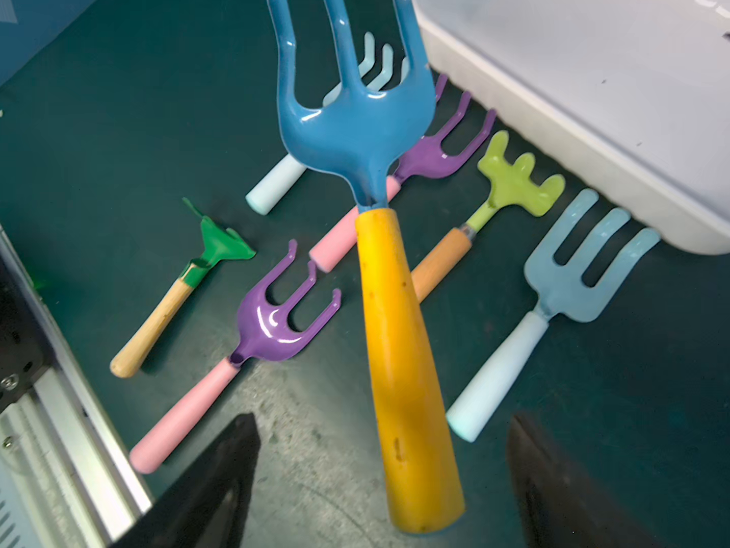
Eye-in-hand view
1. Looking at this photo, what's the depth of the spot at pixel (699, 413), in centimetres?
Roughly 25.5 centimetres.
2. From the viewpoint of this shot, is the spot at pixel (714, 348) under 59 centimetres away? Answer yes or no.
Yes.
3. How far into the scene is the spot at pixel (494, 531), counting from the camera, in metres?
Roughly 0.262 metres.
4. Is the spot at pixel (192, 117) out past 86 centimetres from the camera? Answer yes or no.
No.
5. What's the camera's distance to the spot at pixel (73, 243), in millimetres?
Roughly 389 millimetres.
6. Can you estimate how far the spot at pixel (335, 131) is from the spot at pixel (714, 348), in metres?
Roughly 0.326 metres.
